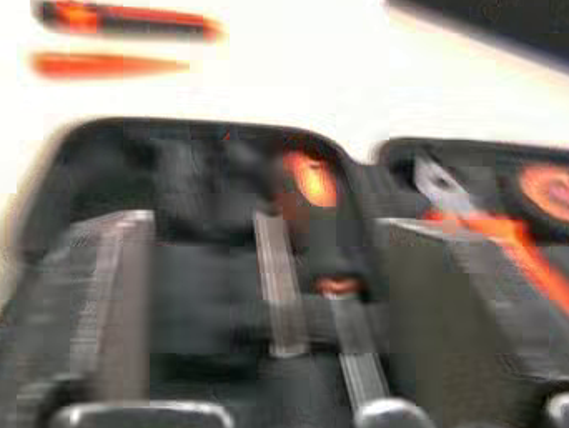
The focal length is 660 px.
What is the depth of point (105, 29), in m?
0.451
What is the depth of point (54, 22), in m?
0.456
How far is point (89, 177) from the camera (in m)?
0.286
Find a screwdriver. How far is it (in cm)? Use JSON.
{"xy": [308, 202], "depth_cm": 26.8}
